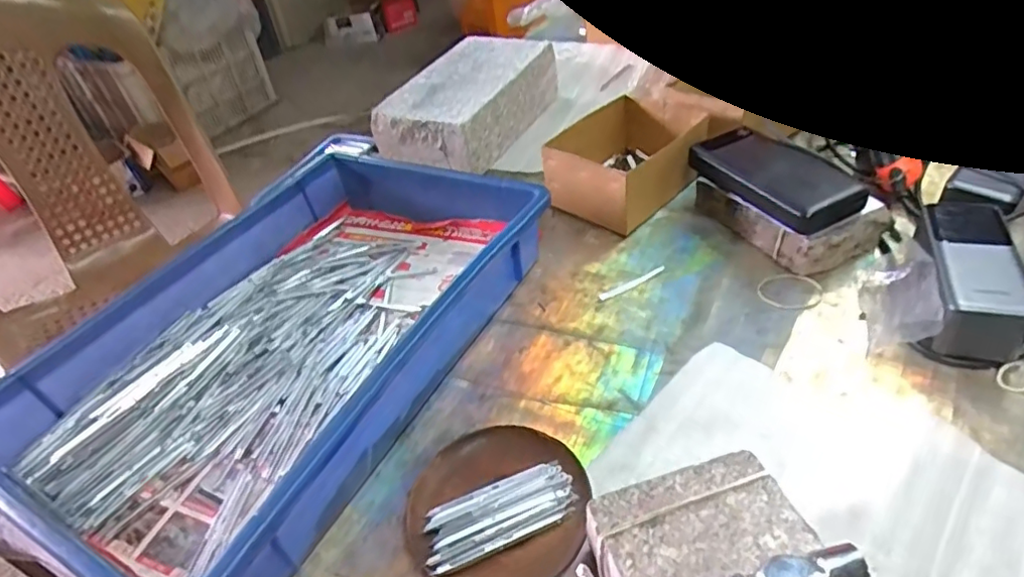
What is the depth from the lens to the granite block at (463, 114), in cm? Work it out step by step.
Edges: (395, 160), (549, 42)
True size across the view ≈ 25.4 cm
Size in pixels = sqrt((549 - 395)^2 + (160 - 42)^2) = 194 px
Focal length ≈ 590 px
Distance from the camera = focal length * true size / size in pixels = 590 * 25.4 / 194 = 77.2 cm
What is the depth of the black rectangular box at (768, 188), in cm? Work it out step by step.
Edges: (711, 138), (848, 217)
True size across the view ≈ 14.7 cm
Size in pixels = sqrt((848 - 711)^2 + (217 - 138)^2) = 158 px
Distance from the camera = focal length * true size / size in pixels = 590 * 14.7 / 158 = 54.9 cm
